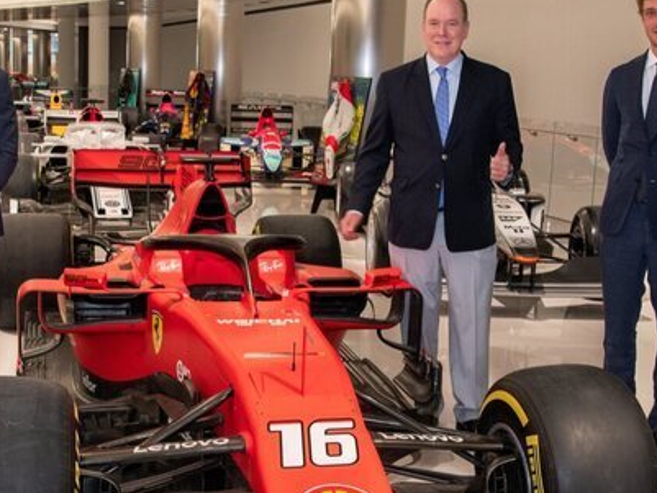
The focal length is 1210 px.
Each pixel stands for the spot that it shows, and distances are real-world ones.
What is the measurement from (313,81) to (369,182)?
29.9m

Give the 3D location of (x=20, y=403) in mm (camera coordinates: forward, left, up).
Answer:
(3283, 845, -432)

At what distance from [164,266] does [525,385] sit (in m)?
1.69

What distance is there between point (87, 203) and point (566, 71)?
11687 millimetres

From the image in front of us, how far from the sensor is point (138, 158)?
35.0 ft

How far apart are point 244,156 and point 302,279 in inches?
252

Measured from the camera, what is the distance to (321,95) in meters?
35.2

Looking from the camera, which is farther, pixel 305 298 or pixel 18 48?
pixel 18 48

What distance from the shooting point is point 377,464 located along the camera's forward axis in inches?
132

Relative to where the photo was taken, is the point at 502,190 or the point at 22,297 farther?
the point at 502,190

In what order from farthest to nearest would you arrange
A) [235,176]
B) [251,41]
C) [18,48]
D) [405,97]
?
[18,48] > [251,41] > [235,176] > [405,97]

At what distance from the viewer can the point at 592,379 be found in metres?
3.74

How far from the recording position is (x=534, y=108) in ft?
71.9

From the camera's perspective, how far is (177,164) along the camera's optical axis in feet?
34.7

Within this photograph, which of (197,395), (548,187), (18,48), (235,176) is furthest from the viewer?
(18,48)

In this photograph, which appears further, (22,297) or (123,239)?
(123,239)

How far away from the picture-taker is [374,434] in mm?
3880

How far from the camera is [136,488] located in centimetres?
373

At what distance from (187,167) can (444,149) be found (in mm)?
5065

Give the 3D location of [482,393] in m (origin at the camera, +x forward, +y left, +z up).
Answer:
(5.47, -0.69, -0.67)

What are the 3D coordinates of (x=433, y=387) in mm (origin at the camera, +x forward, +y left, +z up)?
(5030, -434, -587)

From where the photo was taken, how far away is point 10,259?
6.85m

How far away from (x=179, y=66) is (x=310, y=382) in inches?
1885
